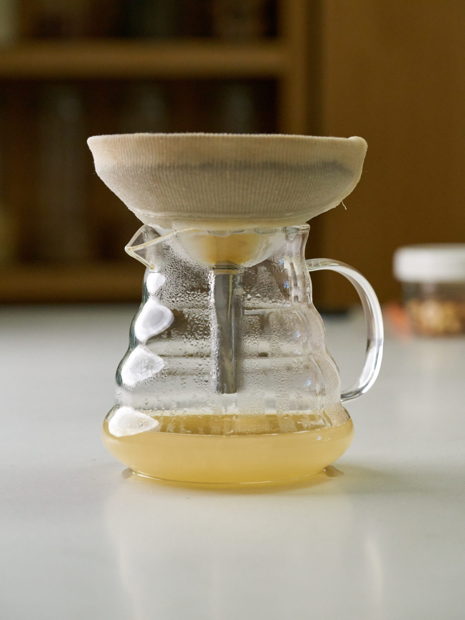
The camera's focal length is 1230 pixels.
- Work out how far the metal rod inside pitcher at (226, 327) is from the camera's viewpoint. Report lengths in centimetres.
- Roughly 62.0 centimetres from the viewpoint.
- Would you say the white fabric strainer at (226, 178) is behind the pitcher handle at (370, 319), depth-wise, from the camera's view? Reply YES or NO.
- NO.
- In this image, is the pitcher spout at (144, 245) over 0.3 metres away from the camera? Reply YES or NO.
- YES.
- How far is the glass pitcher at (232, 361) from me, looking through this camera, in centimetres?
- It's about 61.7 centimetres away.
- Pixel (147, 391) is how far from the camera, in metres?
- Roughly 0.620 metres.
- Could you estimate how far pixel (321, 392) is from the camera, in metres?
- Roughly 0.626 metres.
